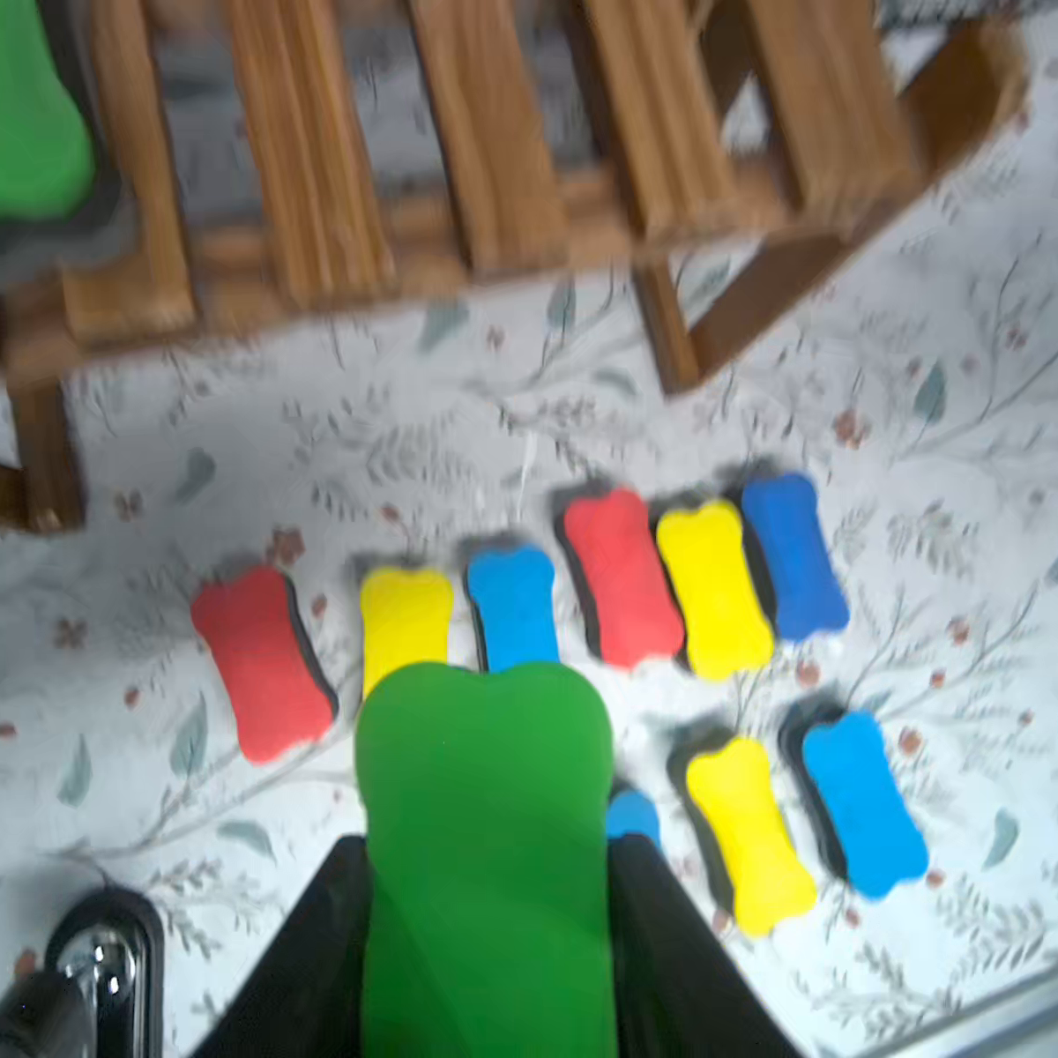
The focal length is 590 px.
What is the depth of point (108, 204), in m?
0.110
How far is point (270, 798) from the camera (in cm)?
24.7
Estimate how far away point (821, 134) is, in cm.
14.0
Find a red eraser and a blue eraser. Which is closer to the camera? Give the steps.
Red eraser: at (253, 633), depth: about 23.5 cm
Blue eraser: at (812, 607), depth: about 25.9 cm
Compare the depths: 23.5 < 25.9
Closer: red eraser
